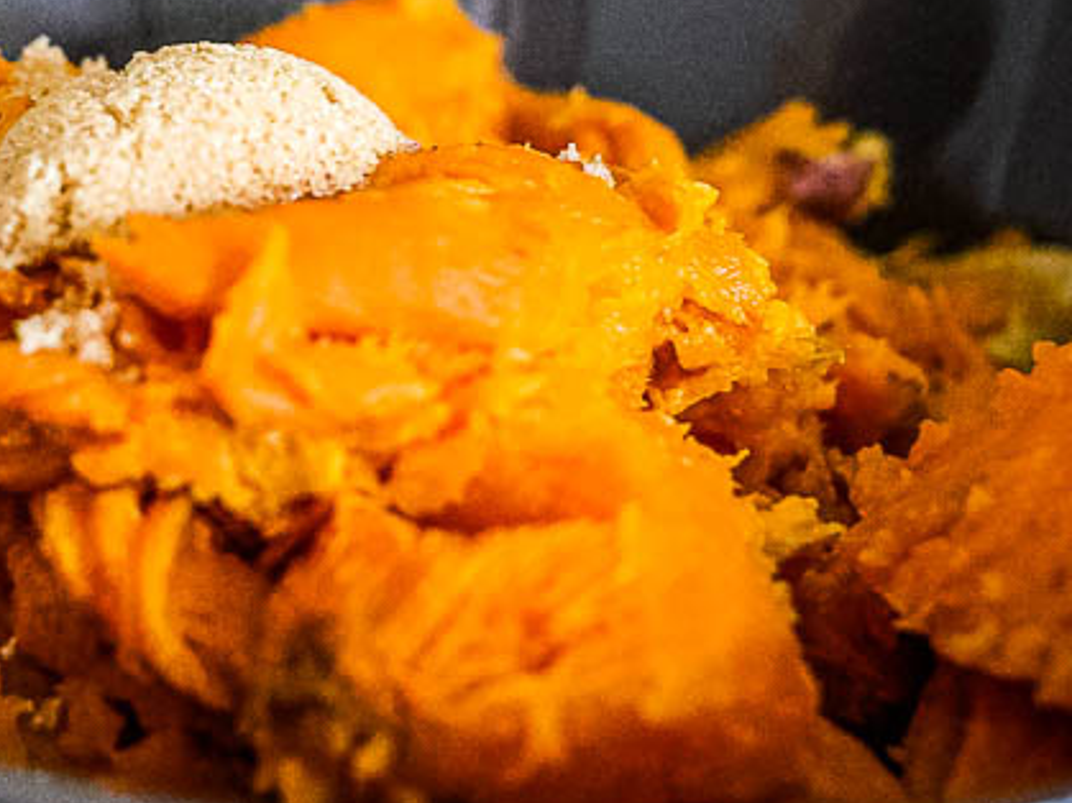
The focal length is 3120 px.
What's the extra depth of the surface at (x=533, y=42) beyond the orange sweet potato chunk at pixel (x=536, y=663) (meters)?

0.215

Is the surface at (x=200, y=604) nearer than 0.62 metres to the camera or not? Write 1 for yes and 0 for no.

1

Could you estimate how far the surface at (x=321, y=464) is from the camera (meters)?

0.388

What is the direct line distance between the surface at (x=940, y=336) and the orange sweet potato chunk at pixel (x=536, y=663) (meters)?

0.157

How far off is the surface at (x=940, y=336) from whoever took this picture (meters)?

0.503

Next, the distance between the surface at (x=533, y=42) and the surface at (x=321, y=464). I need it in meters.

0.205

